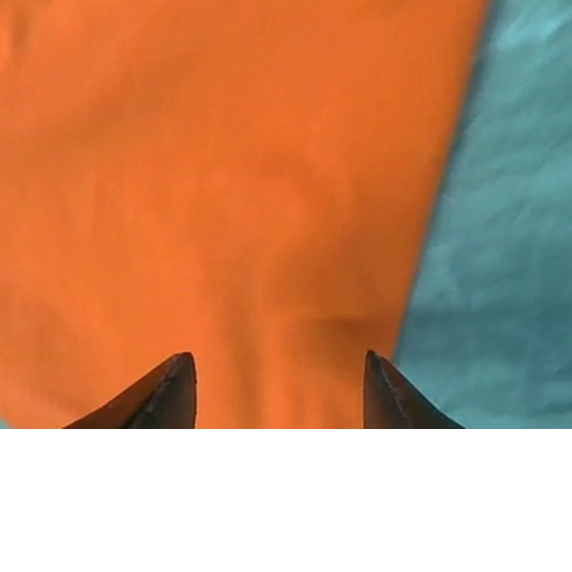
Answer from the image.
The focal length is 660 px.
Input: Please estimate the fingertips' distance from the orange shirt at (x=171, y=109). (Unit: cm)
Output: around 7.6 cm
